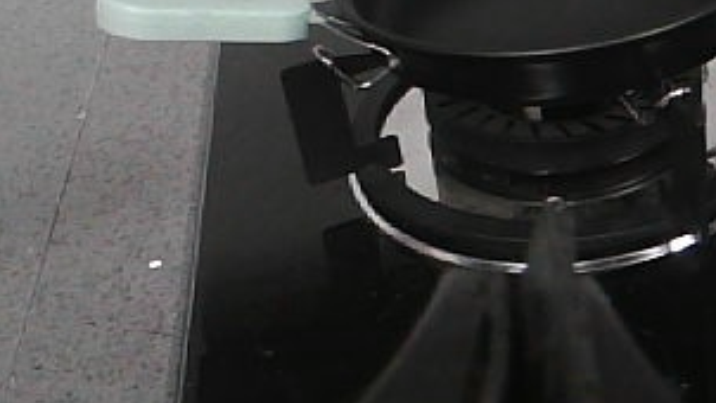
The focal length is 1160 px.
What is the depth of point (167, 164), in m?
0.493
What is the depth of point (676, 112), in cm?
40.8
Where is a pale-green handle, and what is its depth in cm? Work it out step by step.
Pixel: (136, 10)
Endpoints: (95, 8), (311, 15)
Apparent size = √((311 − 95)² + (15 − 8)²) = 216 px
True size ≈ 6.3 cm
Depth = focal length × true size / apparent size = 1160 × 6.3 / 216 = 33.8 cm
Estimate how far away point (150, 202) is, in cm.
47.0
